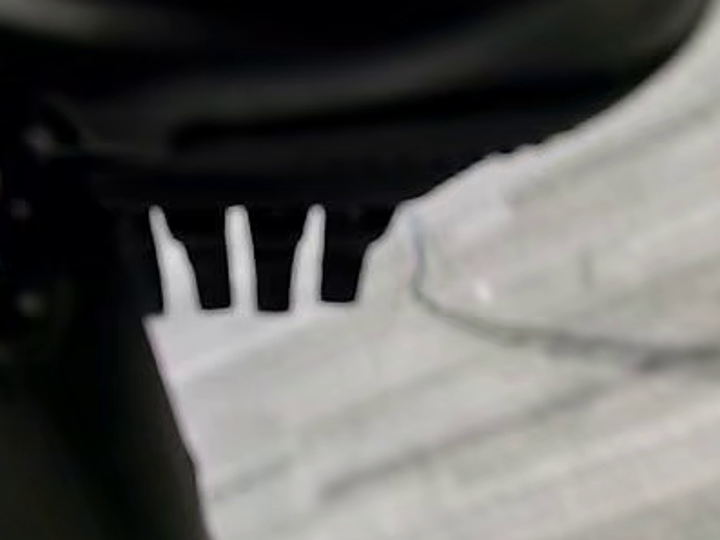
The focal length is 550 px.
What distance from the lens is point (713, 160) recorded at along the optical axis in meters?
0.682

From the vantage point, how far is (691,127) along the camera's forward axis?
70.1 cm

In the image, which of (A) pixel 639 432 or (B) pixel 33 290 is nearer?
(B) pixel 33 290

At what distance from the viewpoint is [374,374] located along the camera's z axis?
2.082 ft

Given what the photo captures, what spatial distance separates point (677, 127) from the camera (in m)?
0.703

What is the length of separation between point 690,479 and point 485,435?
190 mm

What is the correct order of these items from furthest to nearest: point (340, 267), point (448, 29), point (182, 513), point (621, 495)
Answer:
point (621, 495)
point (340, 267)
point (182, 513)
point (448, 29)

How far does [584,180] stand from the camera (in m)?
0.696

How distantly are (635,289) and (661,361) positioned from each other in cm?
8.1

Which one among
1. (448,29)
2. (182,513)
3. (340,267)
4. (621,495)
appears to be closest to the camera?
(448,29)

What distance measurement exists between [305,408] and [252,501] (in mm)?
122

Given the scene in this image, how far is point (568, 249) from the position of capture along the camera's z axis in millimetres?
669

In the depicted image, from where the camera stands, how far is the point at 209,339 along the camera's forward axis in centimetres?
67.4

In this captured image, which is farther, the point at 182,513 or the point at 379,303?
the point at 379,303

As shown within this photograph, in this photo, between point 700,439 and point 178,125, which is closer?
point 178,125

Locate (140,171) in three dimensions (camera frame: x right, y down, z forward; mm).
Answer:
(-24, -11, 58)

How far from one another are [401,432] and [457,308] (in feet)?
0.513

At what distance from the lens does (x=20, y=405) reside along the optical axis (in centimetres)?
5.5

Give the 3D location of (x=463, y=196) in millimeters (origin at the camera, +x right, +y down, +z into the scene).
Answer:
(123, -89, 706)

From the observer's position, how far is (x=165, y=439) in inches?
2.86

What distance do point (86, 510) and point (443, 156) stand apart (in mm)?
60

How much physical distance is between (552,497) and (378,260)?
12.42 inches

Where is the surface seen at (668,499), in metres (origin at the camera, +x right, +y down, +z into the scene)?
(0.298, 0.226, 0.578)
